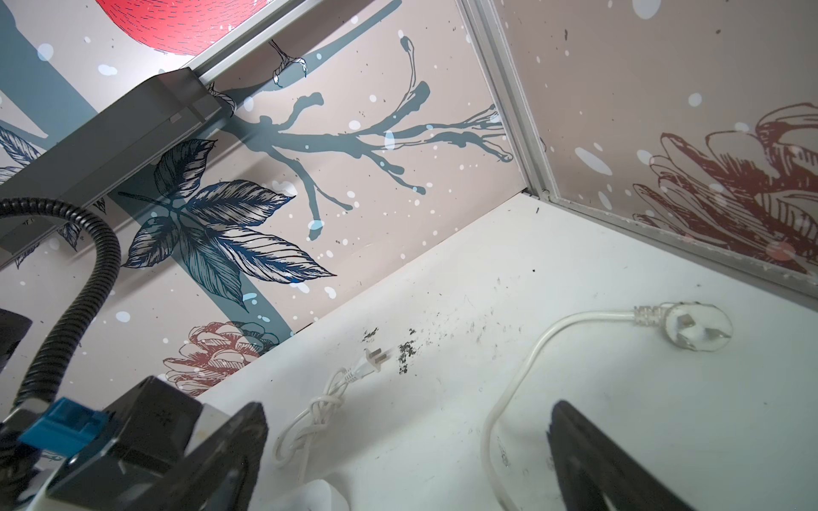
Measured from the fingertips, the three-pin plug at (691, 328) is 221 mm away.
